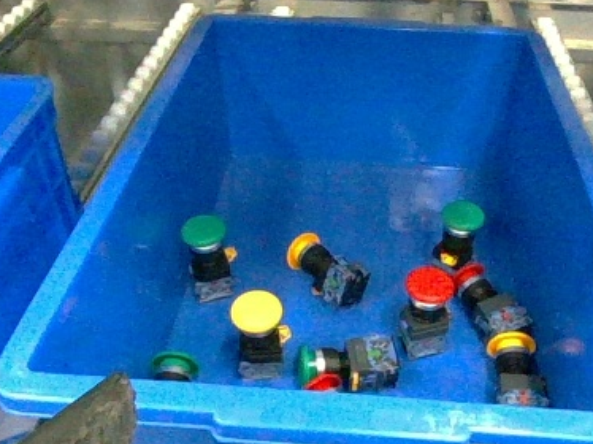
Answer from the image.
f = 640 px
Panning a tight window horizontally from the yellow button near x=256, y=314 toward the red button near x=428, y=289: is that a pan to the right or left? right
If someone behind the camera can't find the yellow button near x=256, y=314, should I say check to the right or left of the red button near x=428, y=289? left
